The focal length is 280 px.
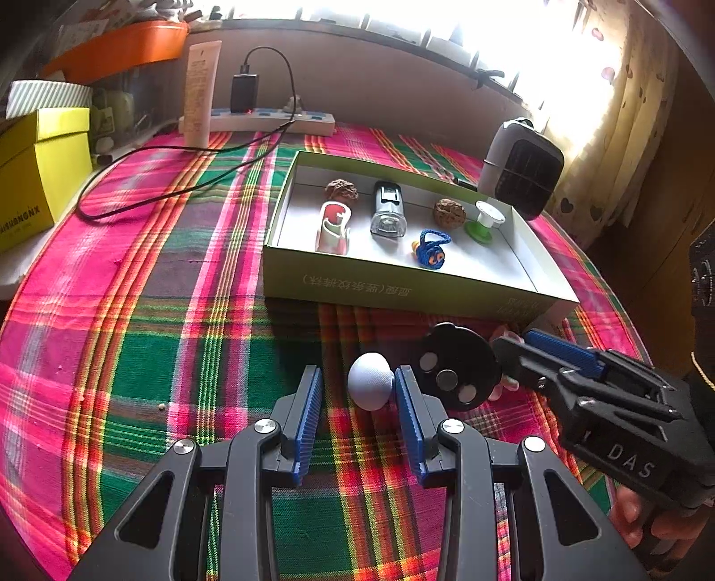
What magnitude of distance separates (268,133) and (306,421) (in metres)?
0.370

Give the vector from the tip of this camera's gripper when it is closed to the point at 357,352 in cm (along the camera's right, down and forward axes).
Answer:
(0.0, -0.9, 1.2)

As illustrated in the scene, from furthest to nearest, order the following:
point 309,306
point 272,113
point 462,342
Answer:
point 272,113
point 309,306
point 462,342

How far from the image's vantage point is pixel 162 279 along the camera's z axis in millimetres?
139

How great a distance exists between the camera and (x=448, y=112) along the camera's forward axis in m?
0.507

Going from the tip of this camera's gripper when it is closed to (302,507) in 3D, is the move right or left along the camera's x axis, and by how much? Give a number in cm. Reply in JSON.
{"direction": "left", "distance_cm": 2.2}

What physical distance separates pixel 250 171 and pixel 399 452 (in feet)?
0.891

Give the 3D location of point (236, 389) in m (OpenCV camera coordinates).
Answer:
(-0.056, 0.040, 0.114)

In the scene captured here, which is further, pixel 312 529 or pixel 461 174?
pixel 461 174

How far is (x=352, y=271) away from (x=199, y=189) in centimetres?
18.1

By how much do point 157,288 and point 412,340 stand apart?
0.157 meters

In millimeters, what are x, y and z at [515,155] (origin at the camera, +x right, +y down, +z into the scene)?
(201, -189, 271)

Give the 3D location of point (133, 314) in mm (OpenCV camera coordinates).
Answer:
(-128, 6, 119)

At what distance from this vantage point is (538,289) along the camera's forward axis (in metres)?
0.225

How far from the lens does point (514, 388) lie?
12.7 cm

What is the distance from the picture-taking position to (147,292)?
13.1 cm

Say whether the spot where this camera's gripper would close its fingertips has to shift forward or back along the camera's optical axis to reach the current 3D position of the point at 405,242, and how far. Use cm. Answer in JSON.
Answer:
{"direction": "forward", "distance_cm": 8.6}

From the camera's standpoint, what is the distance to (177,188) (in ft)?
0.658

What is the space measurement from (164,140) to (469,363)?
1.543ft

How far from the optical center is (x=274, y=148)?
11.68 inches

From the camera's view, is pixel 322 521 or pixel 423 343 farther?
pixel 423 343

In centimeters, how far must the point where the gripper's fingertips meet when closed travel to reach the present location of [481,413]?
7.5

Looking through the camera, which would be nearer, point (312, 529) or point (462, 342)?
point (312, 529)

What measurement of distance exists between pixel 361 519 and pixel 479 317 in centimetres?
14.4

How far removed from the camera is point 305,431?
0.258ft

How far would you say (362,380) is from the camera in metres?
0.109

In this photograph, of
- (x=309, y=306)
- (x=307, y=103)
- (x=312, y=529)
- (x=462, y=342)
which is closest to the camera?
(x=312, y=529)
